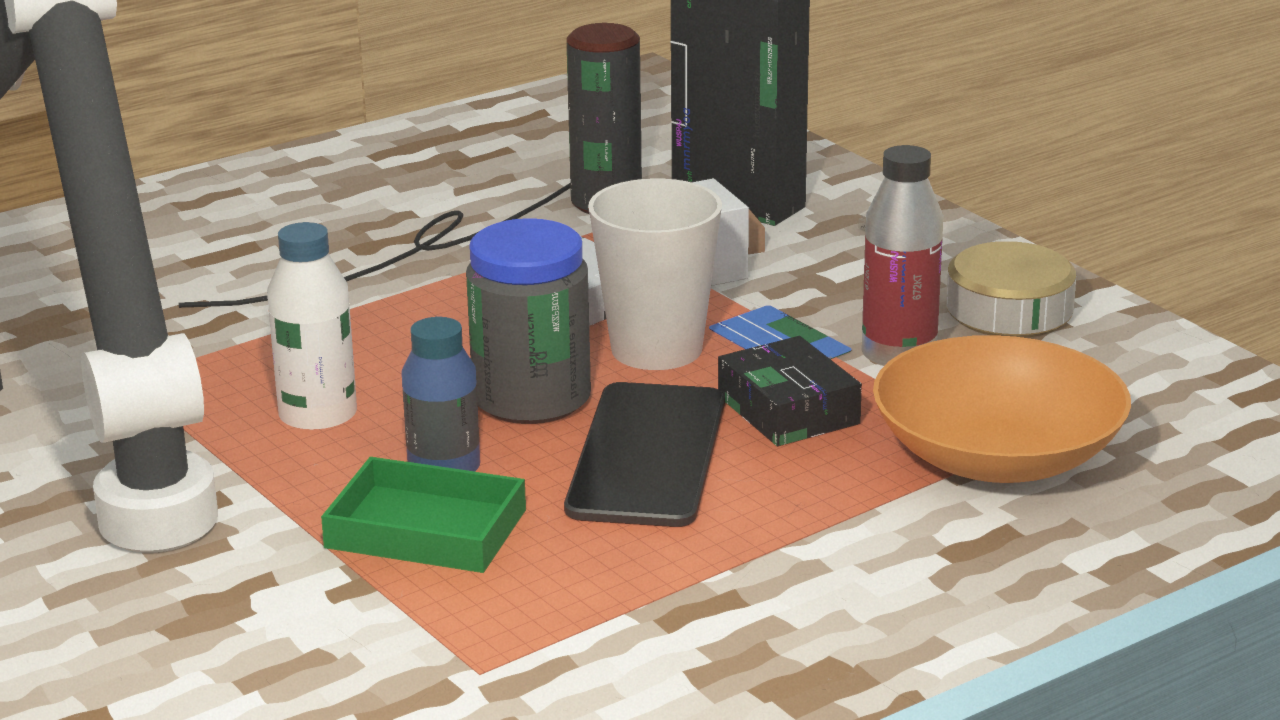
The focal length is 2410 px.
(1) How far would I have to move to get from the bowl at (1001, 406) to the card at (774, 330) in a straight line? Answer in a sentence.
Solution: The Euclidean distance from the bowl at (1001, 406) to the card at (774, 330) measures 0.6 ft.
(2) Work out how far the tray at (424, 514) is from the camera's viewpoint. Answer in a sentence.
Solution: The estimated depth of the tray at (424, 514) from the camera is 4.6 ft.
(3) What's the distance from my viewpoint to the card at (774, 330)? Answer in a sentence.
Solution: From where the picture was taken, the card at (774, 330) is about 5.3 ft away.
(4) Distance, the tray at (424, 514) to the surface at (1027, 713)? Reply in plain English.
Solution: Straight-line distance, the tray at (424, 514) to the surface at (1027, 713): 1.5 ft.
(5) Is the surface at (1027, 713) more in the foreground than the surface at (767, 409)?
Solution: Yes.
